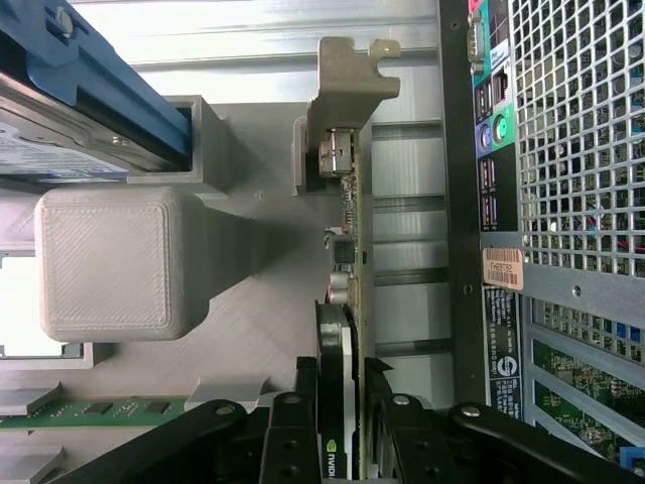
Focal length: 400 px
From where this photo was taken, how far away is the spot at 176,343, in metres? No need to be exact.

0.21m.

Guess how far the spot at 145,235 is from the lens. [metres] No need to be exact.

0.07m.

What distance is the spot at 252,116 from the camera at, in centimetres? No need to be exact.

21cm.

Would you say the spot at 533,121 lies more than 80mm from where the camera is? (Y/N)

Y.

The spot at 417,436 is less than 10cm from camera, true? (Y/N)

Y.

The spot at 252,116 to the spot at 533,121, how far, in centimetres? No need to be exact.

14cm.

